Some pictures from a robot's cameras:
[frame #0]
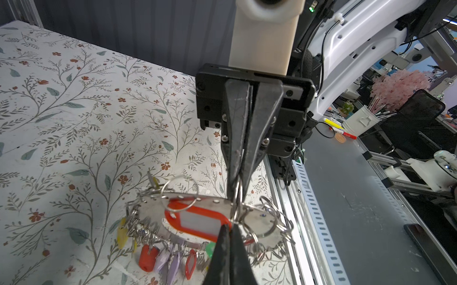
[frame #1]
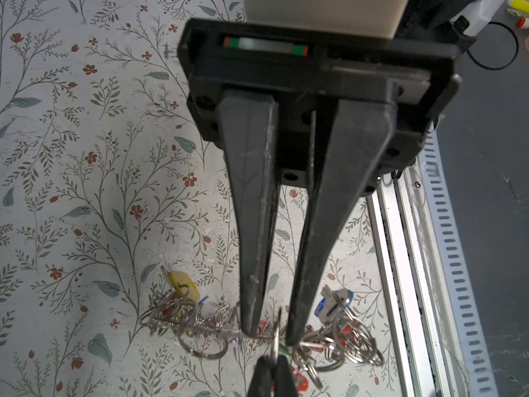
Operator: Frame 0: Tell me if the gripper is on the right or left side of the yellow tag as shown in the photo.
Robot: right
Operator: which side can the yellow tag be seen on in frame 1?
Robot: left
